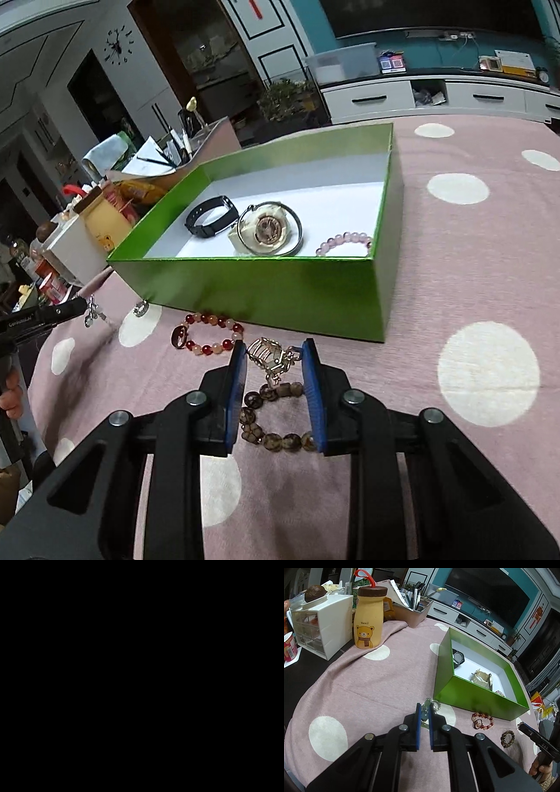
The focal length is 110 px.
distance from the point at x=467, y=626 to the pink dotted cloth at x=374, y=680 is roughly 75.8 inches
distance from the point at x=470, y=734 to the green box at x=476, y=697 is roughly 3.0 inches
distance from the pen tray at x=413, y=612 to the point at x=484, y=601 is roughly 78.6 inches
